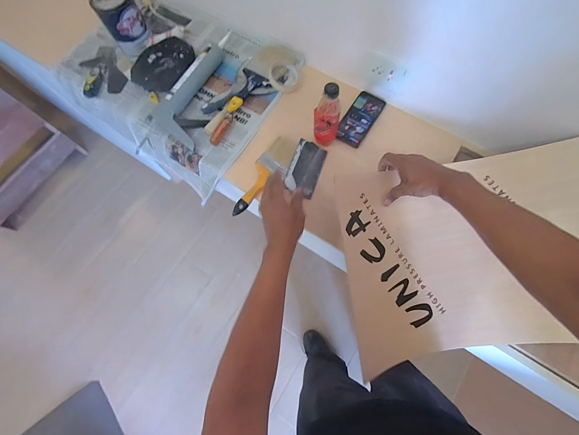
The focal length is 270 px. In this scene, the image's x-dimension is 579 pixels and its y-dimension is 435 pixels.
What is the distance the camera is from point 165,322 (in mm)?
1386

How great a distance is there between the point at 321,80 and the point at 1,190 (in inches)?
64.13

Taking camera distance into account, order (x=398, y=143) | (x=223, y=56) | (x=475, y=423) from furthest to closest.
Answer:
(x=475, y=423) > (x=223, y=56) > (x=398, y=143)

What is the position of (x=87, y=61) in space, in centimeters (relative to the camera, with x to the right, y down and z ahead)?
(-59.3, -45.8, 78.2)

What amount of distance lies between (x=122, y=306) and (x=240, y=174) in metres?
1.232

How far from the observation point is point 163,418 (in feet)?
4.082

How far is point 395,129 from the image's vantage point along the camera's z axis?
0.709 m

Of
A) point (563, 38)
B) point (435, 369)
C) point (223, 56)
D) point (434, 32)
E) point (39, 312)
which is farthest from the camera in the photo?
point (39, 312)

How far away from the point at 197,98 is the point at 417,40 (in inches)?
22.04

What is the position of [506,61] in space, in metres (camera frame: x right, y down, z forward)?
(0.421, -0.302, 0.517)

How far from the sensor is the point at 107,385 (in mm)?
1268

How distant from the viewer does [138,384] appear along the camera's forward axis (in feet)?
4.230

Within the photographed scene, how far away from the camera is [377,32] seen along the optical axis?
0.609 m

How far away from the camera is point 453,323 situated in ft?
1.896

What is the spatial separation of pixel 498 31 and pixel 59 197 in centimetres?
208.3

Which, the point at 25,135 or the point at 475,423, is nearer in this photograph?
the point at 475,423

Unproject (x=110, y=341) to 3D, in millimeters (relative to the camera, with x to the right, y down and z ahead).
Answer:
(-891, 617, 1331)

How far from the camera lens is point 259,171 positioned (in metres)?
0.660

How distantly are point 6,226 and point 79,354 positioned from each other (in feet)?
2.590

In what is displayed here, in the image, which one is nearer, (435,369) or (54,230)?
(435,369)

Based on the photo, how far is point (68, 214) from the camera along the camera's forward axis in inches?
63.96

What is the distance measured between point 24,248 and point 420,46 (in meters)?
2.083

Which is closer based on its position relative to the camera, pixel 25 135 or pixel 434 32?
pixel 434 32
